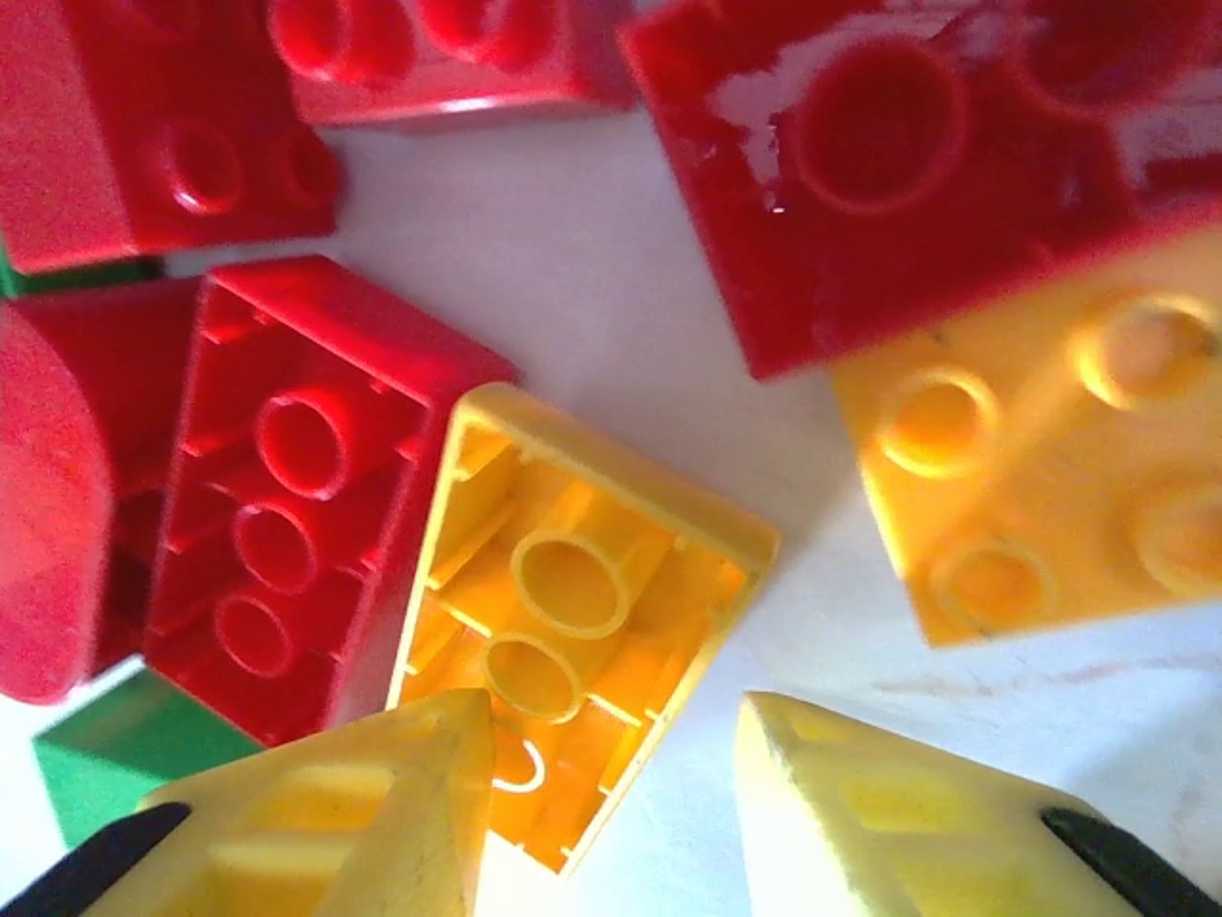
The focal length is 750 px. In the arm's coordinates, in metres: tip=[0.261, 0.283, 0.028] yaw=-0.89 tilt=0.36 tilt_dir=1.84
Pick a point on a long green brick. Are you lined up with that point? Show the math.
Long green brick: at (142, 736)
Going straight down, the gripper lands at: (618, 726)
Error right in the image ≈ -0.071 m
Error up in the image ≈ -0.013 m
Image right, in the arm's axes = (cos(yaw), sin(yaw)) = (cos(-0.89), sin(-0.89)) = (0.629, -0.777)
Image up, in the arm's axes = (-sin(yaw), cos(yaw)) = (0.777, 0.629)
Move = error right · image right + error up · image up = -0.071 · (0.629, -0.777) + (-0.013) · (0.777, 0.629) = (-0.055, 0.047) m
New position = tip + move = (0.261, 0.283) + (-0.055, 0.047) = (0.206, 0.330) m
Distance to move = √((-0.055)² + 0.047²) = 0.072 m
Lined up (within 0.02 m)? 0.072 ≥ 0.02, so no
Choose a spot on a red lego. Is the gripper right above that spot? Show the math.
Red lego: at (325, 386)
Going straight down, the gripper lands at: (618, 726)
Error right in the image ≈ -0.034 m
Error up in the image ≈ 0.042 m
Image right, in the arm's axes = (cos(yaw), sin(yaw)) = (cos(-0.89), sin(-0.89)) = (0.629, -0.777)
Image up, in the arm's axes = (-sin(yaw), cos(yaw)) = (0.777, 0.629)
Move = error right · image right + error up · image up = -0.034 · (0.629, -0.777) + 0.042 · (0.777, 0.629) = (0.011, 0.053) m
New position = tip + move = (0.261, 0.283) + (0.011, 0.053) = (0.272, 0.336) m
Distance to move = √(0.011² + 0.053²) = 0.054 m
Lined up (within 0.02 m)? 0.054 ≥ 0.02, so no
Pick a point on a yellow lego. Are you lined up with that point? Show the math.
Yellow lego: at (583, 577)
Going straight down, the gripper lands at: (618, 726)
Error right in the image ≈ -0.002 m
Error up in the image ≈ 0.023 m
Image right, in the arm's axes = (cos(yaw), sin(yaw)) = (cos(-0.89), sin(-0.89)) = (0.629, -0.777)
Image up, in the arm's axes = (-sin(yaw), cos(yaw)) = (0.777, 0.629)
Move = error right · image right + error up · image up = -0.002 · (0.629, -0.777) + 0.023 · (0.777, 0.629) = (0.017, 0.016) m
New position = tip + move = (0.261, 0.283) + (0.017, 0.016) = (0.278, 0.299) m
Distance to move = √(0.017² + 0.016²) = 0.023 m
Lined up (within 0.02 m)? 0.023 ≥ 0.02, so no
